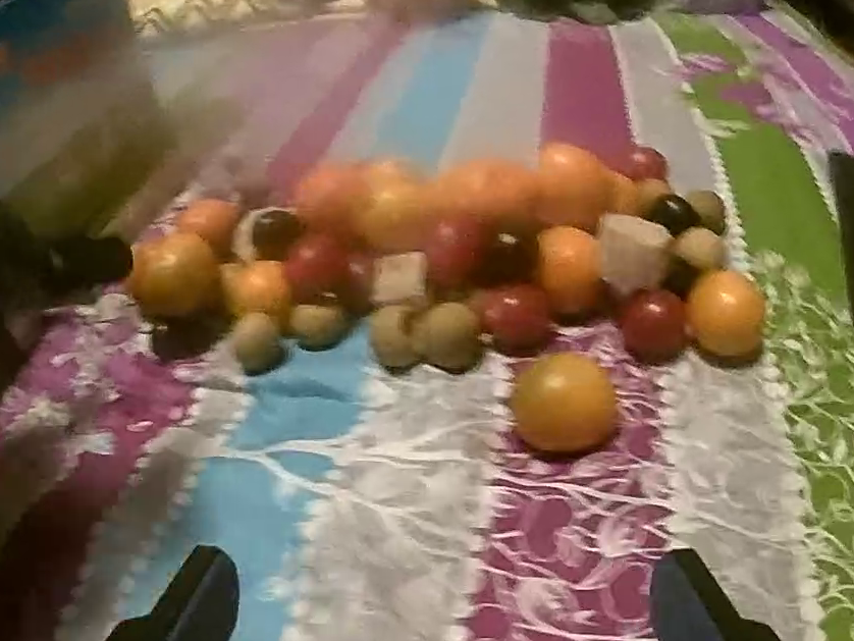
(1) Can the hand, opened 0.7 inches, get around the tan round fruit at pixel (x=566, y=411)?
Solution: Nope
